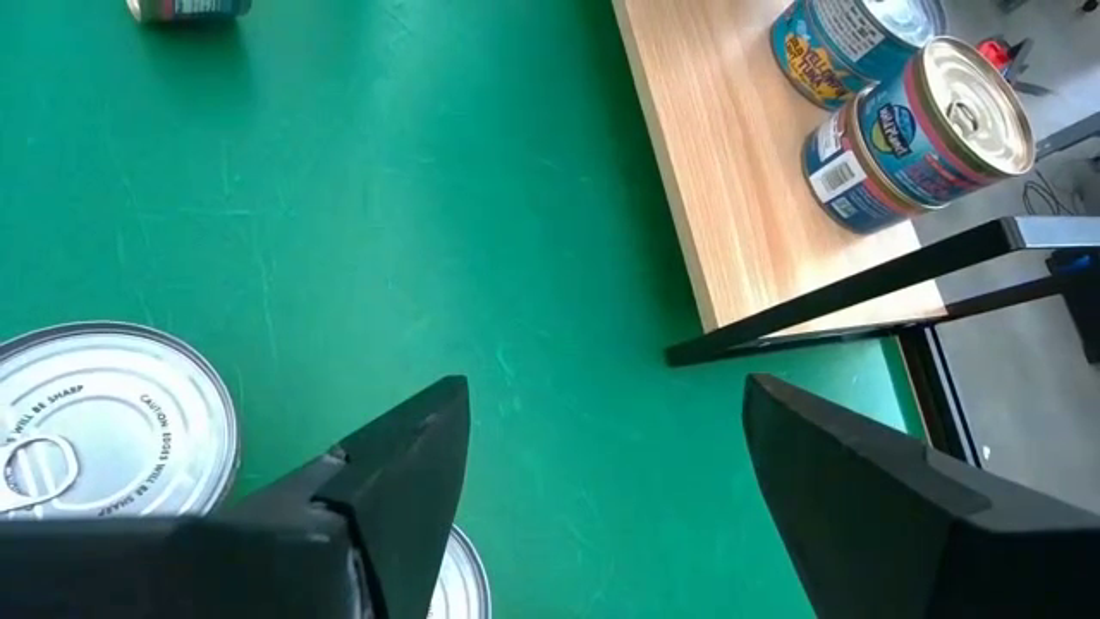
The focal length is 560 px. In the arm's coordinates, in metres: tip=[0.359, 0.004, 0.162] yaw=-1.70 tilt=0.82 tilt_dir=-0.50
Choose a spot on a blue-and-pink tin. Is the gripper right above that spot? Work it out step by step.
Blue-and-pink tin: at (922, 128)
Where the gripper would land: (440, 480)
Offset right in the image: about 0.211 m
Offset up in the image: about 0.172 m
Image right, in the arm's axes = (cos(yaw), sin(yaw)) = (cos(-1.70), sin(-1.70)) = (-0.129, -0.992)
Image up, in the arm's axes = (-sin(yaw), cos(yaw)) = (0.992, -0.129)
Move = offset right * image right + offset up * image up = 0.211 * (-0.129, -0.992) + 0.172 * (0.992, -0.129) = (0.143, -0.231) m
New position = tip + move = (0.359, 0.004) + (0.143, -0.231) = (0.502, -0.227) m
Distance to move = sqrt(0.143^2 + (-0.231)^2) = 0.272 m
Lined up (within 0.02 m)? 0.272 >= 0.02, so no
